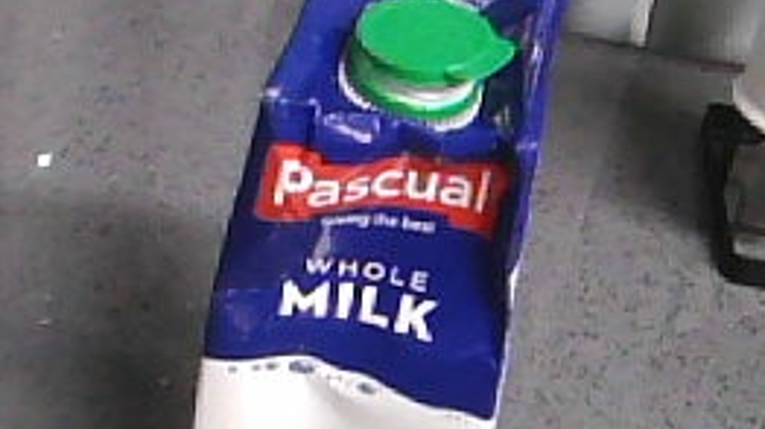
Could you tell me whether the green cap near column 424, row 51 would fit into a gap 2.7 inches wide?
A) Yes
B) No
A
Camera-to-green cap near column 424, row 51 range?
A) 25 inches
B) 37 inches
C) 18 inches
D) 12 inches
D
